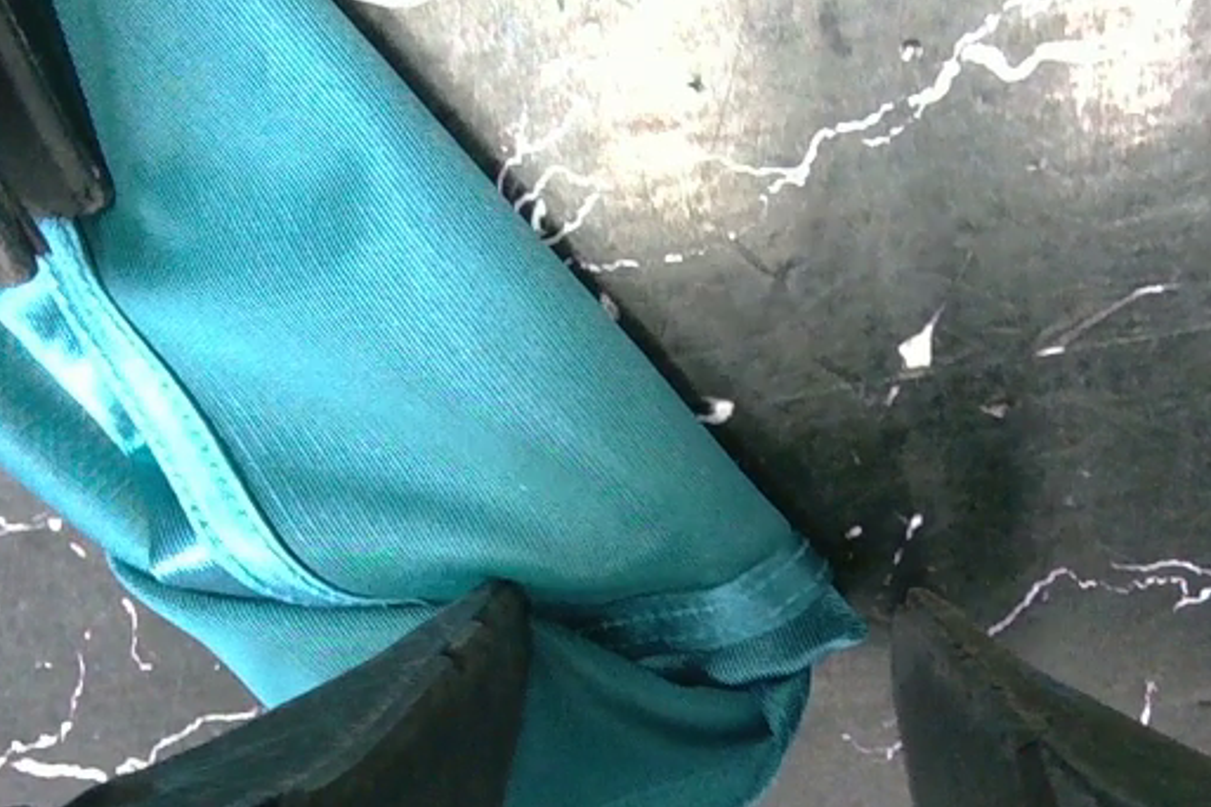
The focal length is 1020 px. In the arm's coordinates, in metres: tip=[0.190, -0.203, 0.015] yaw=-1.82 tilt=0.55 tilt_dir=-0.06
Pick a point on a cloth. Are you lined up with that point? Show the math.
Cloth: pixel (303, 378)
Spot straight below the gripper: (704, 602)
Gap right in the picture: about -0.056 m
Gap up in the picture: about 0.032 m
Picture right, in the arm's axes = (cos(yaw), sin(yaw)) = (cos(-1.82), sin(-1.82)) = (-0.247, -0.969)
Picture up, in the arm's axes = (-sin(yaw), cos(yaw)) = (0.969, -0.247)
Move = gap right * picture right + gap up * picture up = -0.056 * (-0.247, -0.969) + 0.032 * (0.969, -0.247) = (0.045, 0.046) m
New position = tip + move = (0.190, -0.203) + (0.045, 0.046) = (0.235, -0.157) m
Distance to move = sqrt(0.045^2 + 0.046^2) = 0.064 m
Lined up (within 0.02 m)? 0.064 >= 0.02, so no
